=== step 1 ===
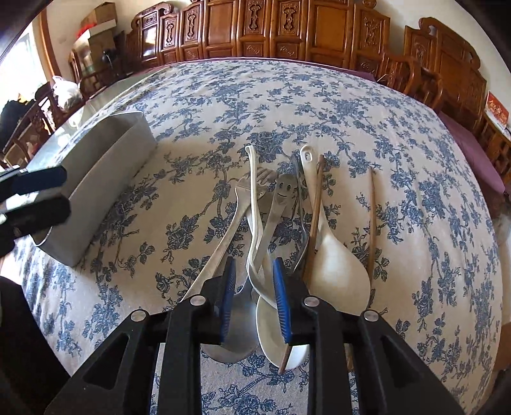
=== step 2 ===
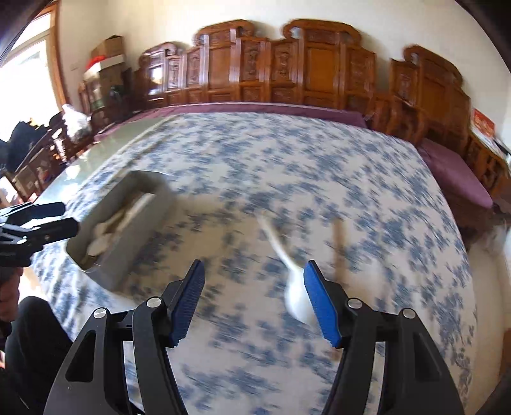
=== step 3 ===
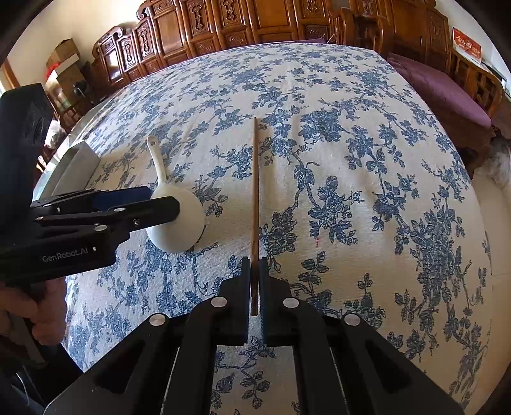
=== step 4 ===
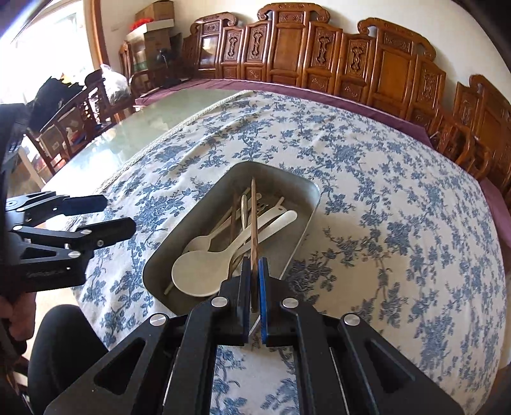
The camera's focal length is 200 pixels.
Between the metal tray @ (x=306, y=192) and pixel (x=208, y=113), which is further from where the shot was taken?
pixel (x=208, y=113)
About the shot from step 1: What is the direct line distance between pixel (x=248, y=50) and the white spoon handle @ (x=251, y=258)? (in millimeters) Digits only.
1337
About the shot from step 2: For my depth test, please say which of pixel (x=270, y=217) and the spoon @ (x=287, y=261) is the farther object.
pixel (x=270, y=217)
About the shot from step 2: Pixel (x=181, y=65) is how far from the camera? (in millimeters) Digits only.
1197
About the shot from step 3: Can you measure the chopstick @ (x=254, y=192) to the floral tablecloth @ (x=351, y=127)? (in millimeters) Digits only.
135
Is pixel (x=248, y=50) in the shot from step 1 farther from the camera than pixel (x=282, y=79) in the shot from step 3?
Yes
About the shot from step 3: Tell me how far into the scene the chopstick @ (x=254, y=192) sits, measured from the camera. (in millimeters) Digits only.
161
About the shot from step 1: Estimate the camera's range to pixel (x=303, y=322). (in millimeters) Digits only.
69
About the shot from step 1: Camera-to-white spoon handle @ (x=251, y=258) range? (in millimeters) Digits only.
135
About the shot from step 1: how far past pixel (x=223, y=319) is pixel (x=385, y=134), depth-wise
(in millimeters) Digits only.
171
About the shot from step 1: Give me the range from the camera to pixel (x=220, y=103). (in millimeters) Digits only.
299
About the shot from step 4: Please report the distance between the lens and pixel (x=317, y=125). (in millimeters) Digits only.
452
